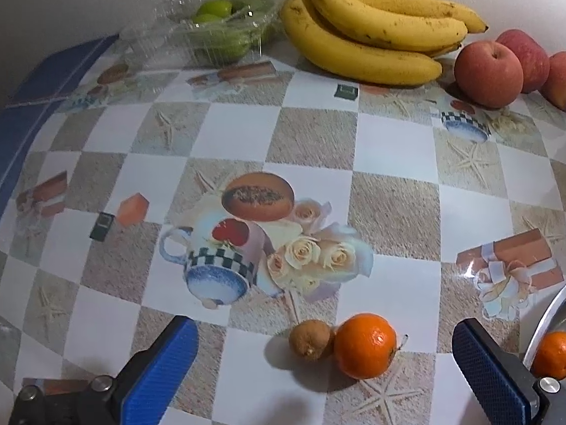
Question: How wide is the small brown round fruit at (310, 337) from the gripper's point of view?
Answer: 24 mm

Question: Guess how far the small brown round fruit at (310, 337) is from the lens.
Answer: 156 mm

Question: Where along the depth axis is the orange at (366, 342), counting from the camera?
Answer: 146 mm

